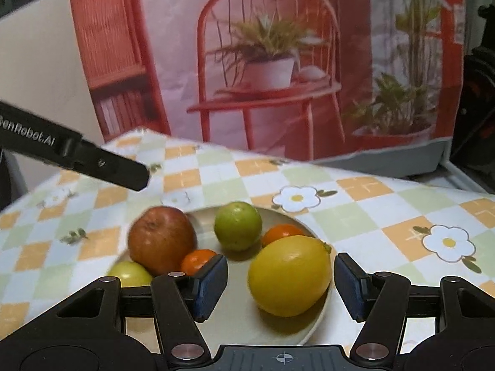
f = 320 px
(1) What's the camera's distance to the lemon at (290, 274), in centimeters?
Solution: about 20.2 centimeters
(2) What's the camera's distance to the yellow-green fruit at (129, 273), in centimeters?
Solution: about 21.8 centimeters
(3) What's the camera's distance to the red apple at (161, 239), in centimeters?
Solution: about 24.6 centimeters
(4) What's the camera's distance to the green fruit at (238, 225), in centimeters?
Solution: about 27.4 centimeters
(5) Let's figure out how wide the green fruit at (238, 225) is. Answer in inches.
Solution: about 1.7 inches
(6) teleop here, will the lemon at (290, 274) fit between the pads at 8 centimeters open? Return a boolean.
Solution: true
